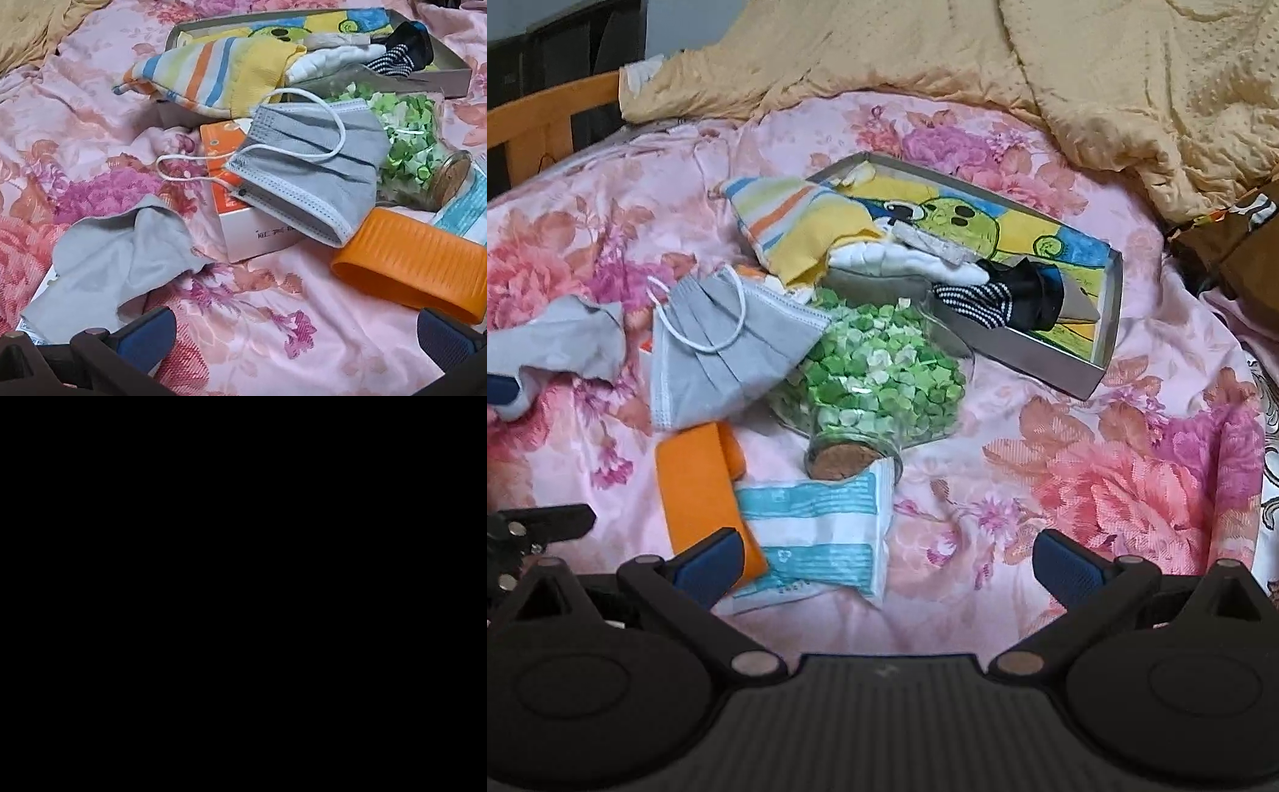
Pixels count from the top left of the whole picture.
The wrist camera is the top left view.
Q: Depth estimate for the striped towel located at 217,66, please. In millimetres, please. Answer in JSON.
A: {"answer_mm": 341}
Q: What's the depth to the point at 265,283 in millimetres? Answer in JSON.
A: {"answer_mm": 230}
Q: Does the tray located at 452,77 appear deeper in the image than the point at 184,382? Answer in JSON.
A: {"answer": true}
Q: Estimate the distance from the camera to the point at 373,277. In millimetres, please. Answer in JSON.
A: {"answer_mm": 198}
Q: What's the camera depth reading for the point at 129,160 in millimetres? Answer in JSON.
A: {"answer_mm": 347}
